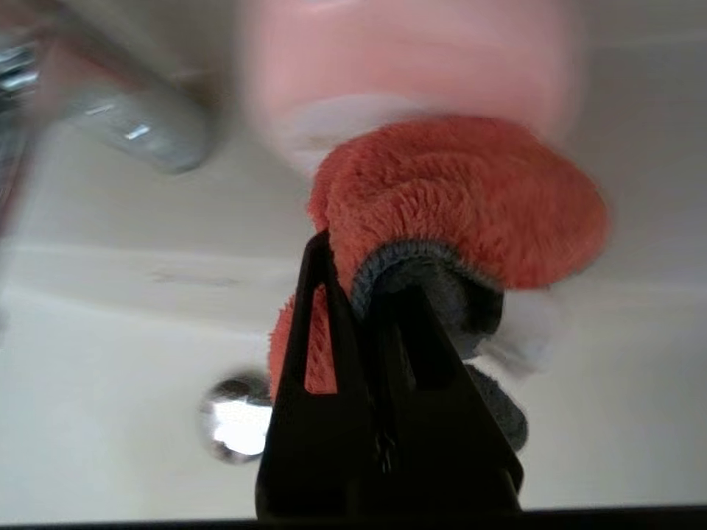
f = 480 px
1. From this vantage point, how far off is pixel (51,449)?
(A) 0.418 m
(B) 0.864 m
(A) 0.418 m
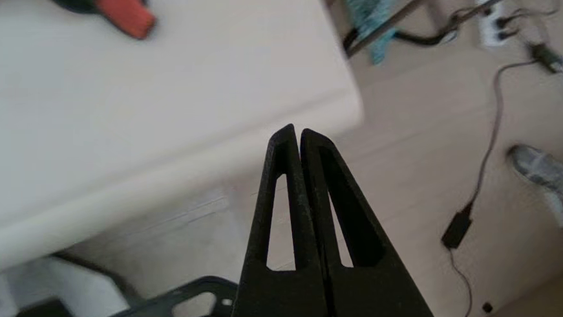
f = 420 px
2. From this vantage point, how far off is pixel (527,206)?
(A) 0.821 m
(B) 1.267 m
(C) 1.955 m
(B) 1.267 m
